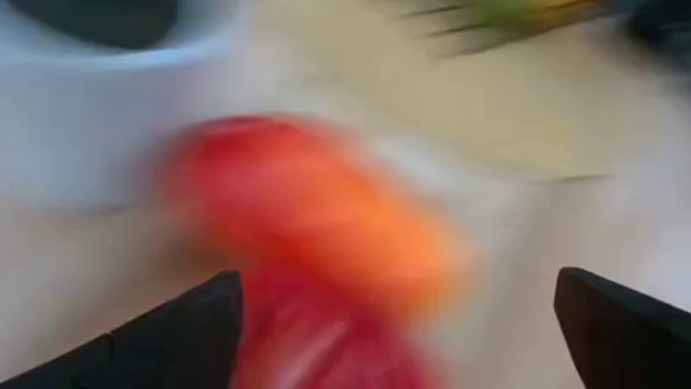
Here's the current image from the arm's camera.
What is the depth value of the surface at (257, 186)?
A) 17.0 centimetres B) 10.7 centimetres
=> A
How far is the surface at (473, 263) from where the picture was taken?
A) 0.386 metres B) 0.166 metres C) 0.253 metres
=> C
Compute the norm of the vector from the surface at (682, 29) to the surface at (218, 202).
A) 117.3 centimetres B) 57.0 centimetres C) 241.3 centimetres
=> B
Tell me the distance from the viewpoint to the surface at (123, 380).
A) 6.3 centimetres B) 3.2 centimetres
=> A
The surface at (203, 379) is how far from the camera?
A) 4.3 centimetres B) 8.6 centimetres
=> B
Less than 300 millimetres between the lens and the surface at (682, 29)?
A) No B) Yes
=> A
